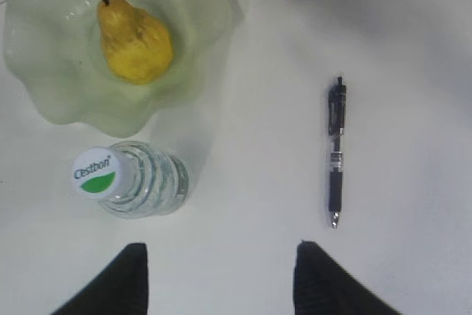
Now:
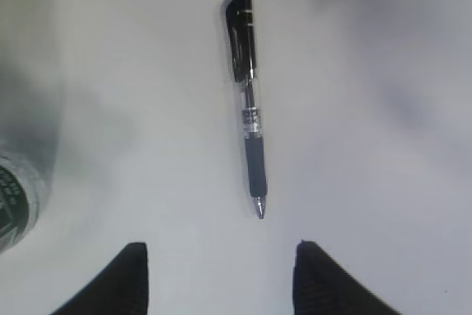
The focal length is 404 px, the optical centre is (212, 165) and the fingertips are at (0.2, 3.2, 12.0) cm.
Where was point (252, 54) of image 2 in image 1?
[342, 119]
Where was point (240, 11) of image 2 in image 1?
[338, 93]
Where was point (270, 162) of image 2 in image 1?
[345, 191]
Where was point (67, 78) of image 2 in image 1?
[222, 122]
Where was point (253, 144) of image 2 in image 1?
[335, 176]
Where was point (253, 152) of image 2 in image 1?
[334, 181]
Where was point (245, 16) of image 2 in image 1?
[341, 97]
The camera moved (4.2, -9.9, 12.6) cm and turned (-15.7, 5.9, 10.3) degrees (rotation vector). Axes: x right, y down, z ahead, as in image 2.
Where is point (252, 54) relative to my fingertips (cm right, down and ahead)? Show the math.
Match in image 1: (342, 119)
Lens distortion: small
Corrected for the turn = (342, 119) rotated by (15.7, -5.9, -10.3) degrees = (285, -17)
Shift in y = -17 - 54 = -71 px
Pixels from centre = -17 - 165 = -182 px
Depth = (focal length * move down - pixels from centre * move ahead) / shift = (404 * (-9.9) - (-182) * 12.6) / (-71) = (-3999.6 - (-2293.2)) / (-71) = -1706.4 / (-71) = 24.0 cm
Right of the camera = (x - centre x) * depth / focal length = (252 - 212) * 24.0 / 404 = 2.4 cm
Down from the camera = (y - centre y) * depth / focal length = (54 - 165) * 24.0 / 404 = -6.6 cm
Offset = (right, down, depth) - fingertips = (2.4, -6.6, 24.0) - (0.2, 3.2, 12.0) = (2.2, -9.8, 12.0) cm
Would the fingertips close on that exact spot? no
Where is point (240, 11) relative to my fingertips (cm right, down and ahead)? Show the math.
Match in image 1: (338, 93)
Lens distortion: small
Corrected for the turn = (338, 93) rotated by (15.7, -5.9, -10.3) degrees = (277, -46)
Shift in y = -46 - 11 = -57 px
Pixels from centre = -46 - 165 = -211 px
Depth = (focal length * move down - pixels from centre * move ahead) / shift = (404 * (-9.9) - (-211) * 12.6) / (-57) = (-3999.6 - (-2658.6)) / (-57) = -1341 / (-57) = 23.5 cm
Right of the camera = (x - centre x) * depth / focal length = (240 - 212) * 23.5 / 404 = 1.6 cm
Down from the camera = (y - centre y) * depth / focal length = (11 - 165) * 23.5 / 404 = -9.0 cm
Offset = (right, down, depth) - fingertips = (1.6, -9.0, 23.5) - (0.2, 3.2, 12.0) = (1.4, -12.2, 11.5) cm
Would the fingertips close on that exact spot? no
